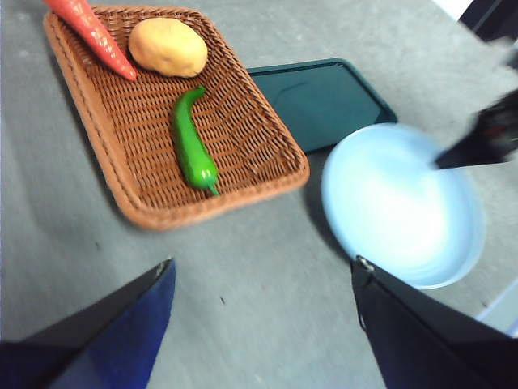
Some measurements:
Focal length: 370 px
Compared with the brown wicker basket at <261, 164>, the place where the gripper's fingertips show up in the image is lower.
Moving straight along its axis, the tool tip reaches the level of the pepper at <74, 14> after 30.6 cm.
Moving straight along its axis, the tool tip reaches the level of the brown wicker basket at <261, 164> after 28.7 cm.
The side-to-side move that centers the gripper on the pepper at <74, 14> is 19.6 cm to the left.
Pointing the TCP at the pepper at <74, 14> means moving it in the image up.
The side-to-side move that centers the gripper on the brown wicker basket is 0.4 cm to the left.
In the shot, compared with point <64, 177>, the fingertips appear lower.
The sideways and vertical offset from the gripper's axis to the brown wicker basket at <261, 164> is 0.4 cm to the left and 4.1 cm down.
